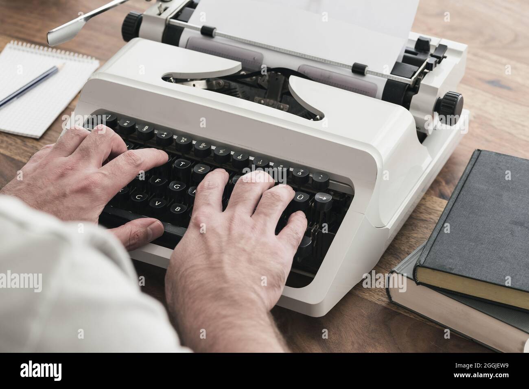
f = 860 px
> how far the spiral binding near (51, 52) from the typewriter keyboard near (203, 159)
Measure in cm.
about 33.9 cm
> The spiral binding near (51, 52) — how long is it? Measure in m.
about 0.099 m
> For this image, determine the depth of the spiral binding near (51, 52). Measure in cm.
about 97.4 cm
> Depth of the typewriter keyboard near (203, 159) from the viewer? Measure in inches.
about 28.6 in
